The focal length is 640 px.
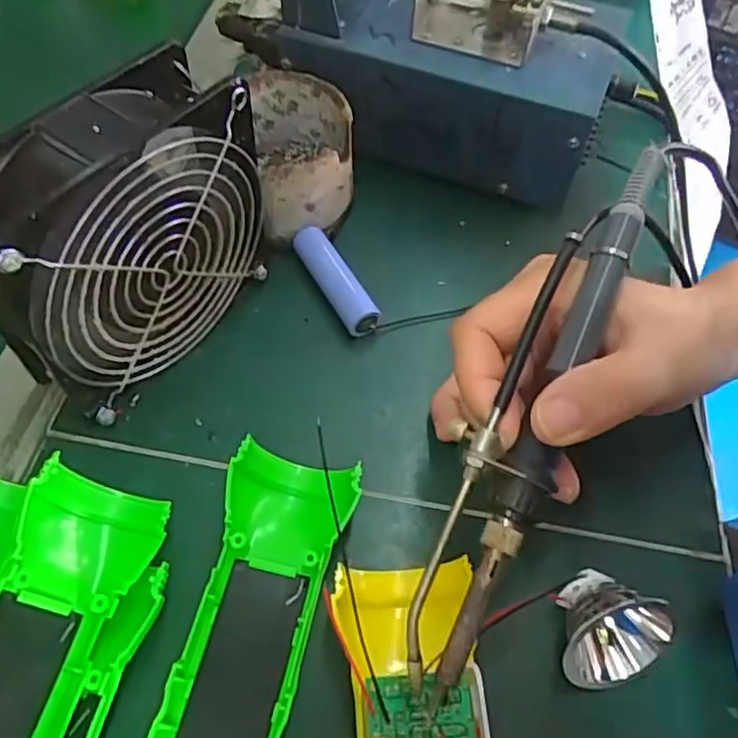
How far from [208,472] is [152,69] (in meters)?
0.166

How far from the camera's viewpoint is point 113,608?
22.9 cm

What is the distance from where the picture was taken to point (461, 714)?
0.213 meters

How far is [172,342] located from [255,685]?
196 mm

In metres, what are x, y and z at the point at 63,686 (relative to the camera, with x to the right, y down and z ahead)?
(-0.103, 0.107, 0.220)

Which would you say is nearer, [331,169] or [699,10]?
[331,169]

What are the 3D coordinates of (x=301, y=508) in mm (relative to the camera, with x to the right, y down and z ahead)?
(-28, 57, 268)

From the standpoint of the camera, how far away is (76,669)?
220 mm

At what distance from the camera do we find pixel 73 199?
21.9 cm

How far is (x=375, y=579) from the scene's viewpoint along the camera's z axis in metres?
0.255

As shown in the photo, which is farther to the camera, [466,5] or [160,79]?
[466,5]

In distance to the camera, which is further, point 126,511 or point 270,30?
point 270,30

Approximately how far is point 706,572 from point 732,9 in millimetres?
1186

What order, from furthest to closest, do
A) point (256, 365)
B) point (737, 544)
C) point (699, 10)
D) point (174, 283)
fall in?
point (699, 10), point (737, 544), point (256, 365), point (174, 283)

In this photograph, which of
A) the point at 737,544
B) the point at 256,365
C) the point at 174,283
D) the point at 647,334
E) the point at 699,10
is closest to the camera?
the point at 647,334

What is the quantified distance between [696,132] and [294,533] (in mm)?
1197

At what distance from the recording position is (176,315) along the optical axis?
0.940 feet

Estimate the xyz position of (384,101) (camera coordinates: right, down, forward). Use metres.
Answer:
(0.009, -0.149, 0.356)

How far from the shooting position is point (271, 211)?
325 millimetres

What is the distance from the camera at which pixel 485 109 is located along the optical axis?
33.3 cm

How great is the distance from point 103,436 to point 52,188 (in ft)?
0.379

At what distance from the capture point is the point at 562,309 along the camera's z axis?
23.7cm

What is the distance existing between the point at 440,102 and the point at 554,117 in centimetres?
6.0
